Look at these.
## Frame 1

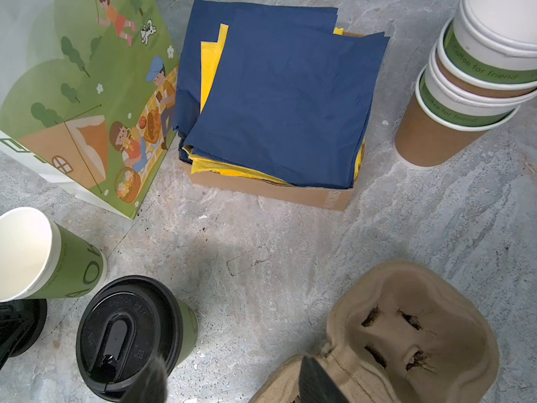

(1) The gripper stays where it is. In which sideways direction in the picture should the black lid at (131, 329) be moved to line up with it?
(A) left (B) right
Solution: (B)
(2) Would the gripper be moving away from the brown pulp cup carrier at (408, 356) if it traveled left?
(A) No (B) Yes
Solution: (B)
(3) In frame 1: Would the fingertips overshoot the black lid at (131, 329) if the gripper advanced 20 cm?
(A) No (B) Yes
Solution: (B)
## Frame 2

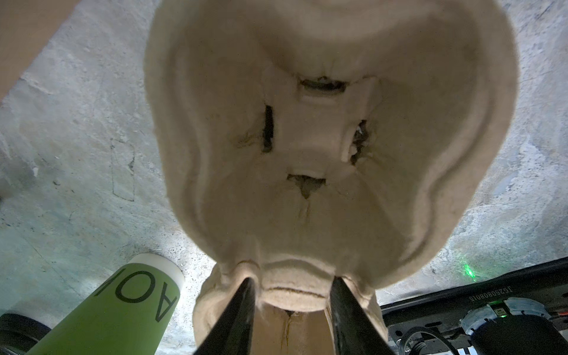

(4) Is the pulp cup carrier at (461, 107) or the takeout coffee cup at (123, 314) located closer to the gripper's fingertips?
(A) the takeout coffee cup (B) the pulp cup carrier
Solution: (B)
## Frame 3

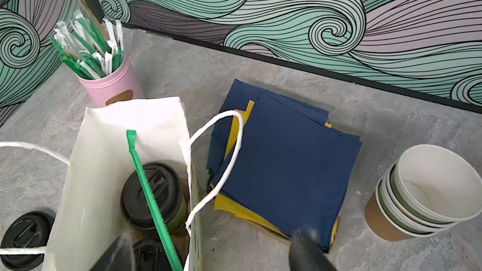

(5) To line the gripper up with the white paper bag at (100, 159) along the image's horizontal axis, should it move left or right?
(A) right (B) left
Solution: (B)
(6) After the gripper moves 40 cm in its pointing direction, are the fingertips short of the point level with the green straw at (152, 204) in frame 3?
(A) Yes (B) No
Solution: (B)
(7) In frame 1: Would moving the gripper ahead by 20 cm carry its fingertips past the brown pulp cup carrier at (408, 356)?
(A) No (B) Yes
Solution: (B)
